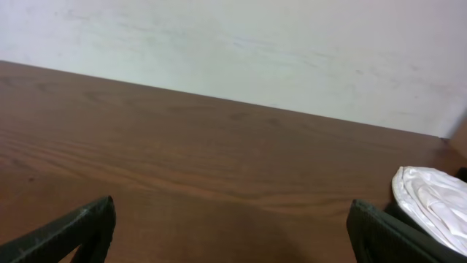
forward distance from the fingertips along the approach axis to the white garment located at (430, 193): 217 mm
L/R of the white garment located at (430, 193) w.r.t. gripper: right
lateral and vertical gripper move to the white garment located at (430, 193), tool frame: right 303 mm / down 165 mm
